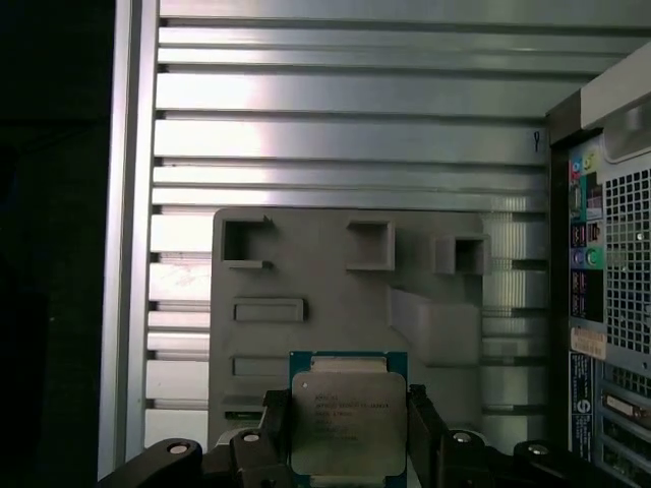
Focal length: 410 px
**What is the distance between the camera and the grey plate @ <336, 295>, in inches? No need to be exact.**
That's 13in.

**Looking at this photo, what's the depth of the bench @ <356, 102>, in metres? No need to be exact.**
Around 0.34m.

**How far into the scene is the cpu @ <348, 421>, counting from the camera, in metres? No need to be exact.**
Depth: 0.15m.

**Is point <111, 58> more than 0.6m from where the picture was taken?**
yes

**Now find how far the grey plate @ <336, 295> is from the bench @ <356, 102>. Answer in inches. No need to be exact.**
roughly 6in

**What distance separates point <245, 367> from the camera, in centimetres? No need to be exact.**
About 31cm.

